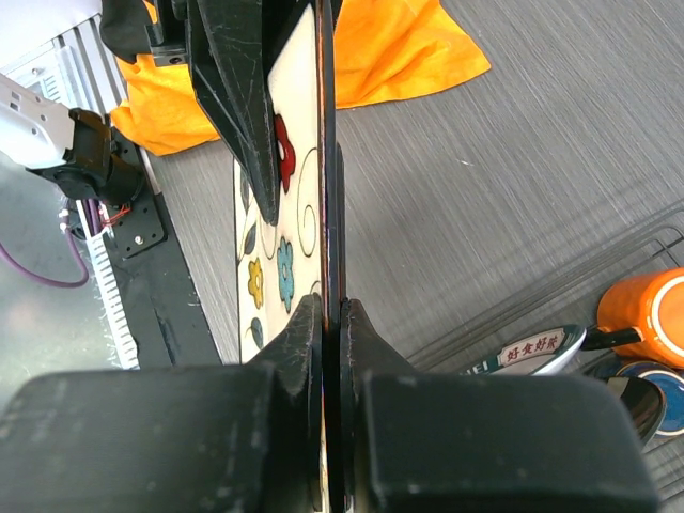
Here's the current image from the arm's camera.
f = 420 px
[INFO] the point at (374, 160) depth (from camera): 52.7cm
[INFO] the point at (580, 370) distance from lens: 43.7cm
[INFO] shallower of the point at (581, 219) and the point at (328, 368): The point at (328, 368)
[INFO] the point at (647, 335) distance to camera: 34.0cm
[INFO] viewer distance to the point at (326, 294): 12.4cm
